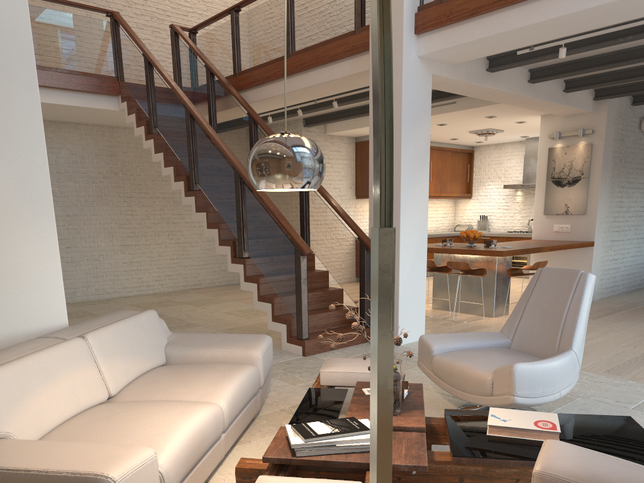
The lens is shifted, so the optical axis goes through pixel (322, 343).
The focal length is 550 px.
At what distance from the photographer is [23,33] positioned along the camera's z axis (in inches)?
125

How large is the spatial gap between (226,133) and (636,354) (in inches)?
226

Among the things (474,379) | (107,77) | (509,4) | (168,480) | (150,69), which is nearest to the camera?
(168,480)

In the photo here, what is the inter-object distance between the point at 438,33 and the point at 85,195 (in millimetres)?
6363

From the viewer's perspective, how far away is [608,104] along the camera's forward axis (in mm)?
7757

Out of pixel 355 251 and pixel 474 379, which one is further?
pixel 355 251

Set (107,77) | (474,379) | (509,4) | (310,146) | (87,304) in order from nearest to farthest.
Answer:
1. (310,146)
2. (474,379)
3. (509,4)
4. (107,77)
5. (87,304)

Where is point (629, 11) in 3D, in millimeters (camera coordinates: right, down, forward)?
(2359, -2545, 4201)

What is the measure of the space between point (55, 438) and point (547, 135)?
8404 mm

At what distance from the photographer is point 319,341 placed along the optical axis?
5.57 metres

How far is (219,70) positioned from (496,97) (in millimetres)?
3932

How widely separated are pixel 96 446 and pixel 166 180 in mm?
8606

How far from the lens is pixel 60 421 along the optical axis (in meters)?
2.69

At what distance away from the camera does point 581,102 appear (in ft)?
24.9

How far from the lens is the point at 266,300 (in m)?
5.84

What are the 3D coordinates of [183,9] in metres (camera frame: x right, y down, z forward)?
(-2.43, -5.86, 9.60)

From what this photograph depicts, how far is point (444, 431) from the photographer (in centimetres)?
291

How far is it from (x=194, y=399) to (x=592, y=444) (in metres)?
2.04

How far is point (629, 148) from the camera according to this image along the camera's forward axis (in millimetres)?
8465

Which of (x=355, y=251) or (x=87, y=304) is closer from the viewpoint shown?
(x=355, y=251)

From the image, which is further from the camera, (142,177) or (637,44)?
(142,177)

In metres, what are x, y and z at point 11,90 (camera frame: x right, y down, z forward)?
(-1.80, -1.47, 3.19)

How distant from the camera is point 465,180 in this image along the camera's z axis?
41.2ft
